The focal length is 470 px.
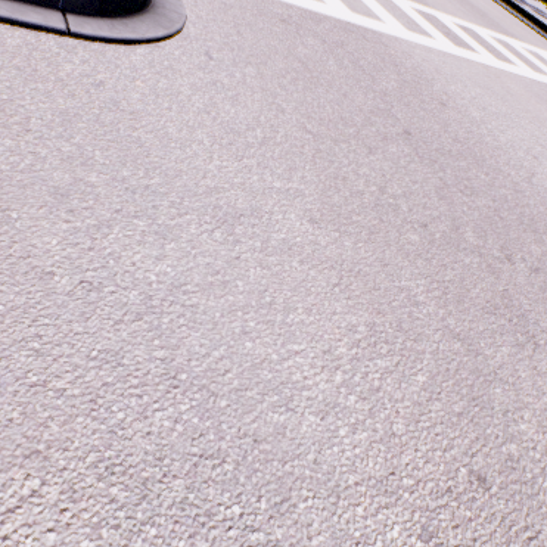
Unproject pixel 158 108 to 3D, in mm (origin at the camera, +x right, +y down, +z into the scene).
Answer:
(-966, -1352, 3962)

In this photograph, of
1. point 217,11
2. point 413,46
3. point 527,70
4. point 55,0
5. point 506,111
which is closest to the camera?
point 55,0

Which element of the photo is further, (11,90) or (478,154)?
(478,154)

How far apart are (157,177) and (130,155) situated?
268 mm

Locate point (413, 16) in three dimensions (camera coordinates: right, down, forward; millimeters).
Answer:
(2956, -5448, 10736)

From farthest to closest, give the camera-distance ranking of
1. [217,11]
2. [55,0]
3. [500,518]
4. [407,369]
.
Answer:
[217,11] → [55,0] → [407,369] → [500,518]

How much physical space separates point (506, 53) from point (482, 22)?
98.6 inches

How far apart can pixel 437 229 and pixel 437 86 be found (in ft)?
13.9

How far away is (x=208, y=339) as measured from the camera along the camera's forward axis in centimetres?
252

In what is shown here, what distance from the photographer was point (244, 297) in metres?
2.85

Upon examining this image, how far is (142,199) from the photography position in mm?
3092

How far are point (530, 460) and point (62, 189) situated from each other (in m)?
3.28

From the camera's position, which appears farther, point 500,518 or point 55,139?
point 55,139

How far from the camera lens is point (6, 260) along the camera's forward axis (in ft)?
7.69

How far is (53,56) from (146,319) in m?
2.69

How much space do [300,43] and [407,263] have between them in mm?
4062

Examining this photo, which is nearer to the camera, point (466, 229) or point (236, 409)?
point (236, 409)

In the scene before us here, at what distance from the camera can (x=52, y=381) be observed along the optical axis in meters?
2.01

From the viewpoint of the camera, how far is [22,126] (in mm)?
3117

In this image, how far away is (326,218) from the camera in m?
3.83

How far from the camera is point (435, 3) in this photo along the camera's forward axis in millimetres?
13057

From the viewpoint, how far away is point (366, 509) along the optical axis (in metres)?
2.20

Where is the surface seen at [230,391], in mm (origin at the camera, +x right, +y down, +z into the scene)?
(-223, 606, 2350)
